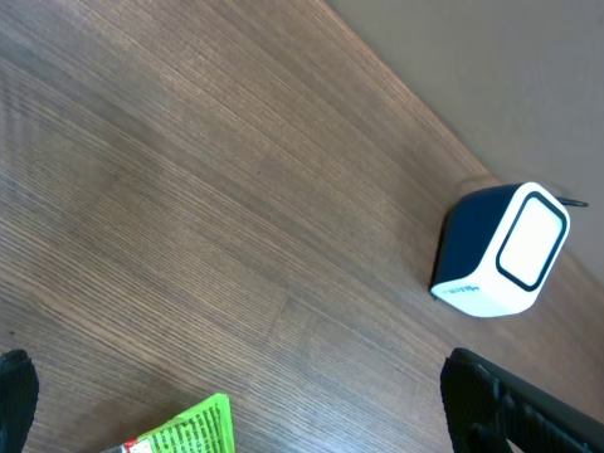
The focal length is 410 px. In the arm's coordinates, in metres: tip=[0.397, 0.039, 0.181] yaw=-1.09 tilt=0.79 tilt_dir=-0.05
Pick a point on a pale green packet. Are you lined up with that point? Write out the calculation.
Pale green packet: at (196, 433)
Where the gripper would land if lowered vertically: (101, 331)
Error right in the image ≈ 0.059 m
Error up in the image ≈ -0.062 m
Image right, in the arm's axes = (cos(yaw), sin(yaw)) = (cos(-1.09), sin(-1.09)) = (0.462, -0.887)
Image up, in the arm's axes = (-sin(yaw), cos(yaw)) = (0.887, 0.462)
Move = error right · image right + error up · image up = 0.059 · (0.462, -0.887) + (-0.062) · (0.887, 0.462) = (-0.028, -0.081) m
Goal = tip + move = (0.397, 0.039) + (-0.028, -0.081) = (0.369, -0.042) m
Distance to move = √((-0.028)² + (-0.081)²) = 0.086 m
Lined up (within 0.02 m)? 0.086 ≥ 0.02, so no
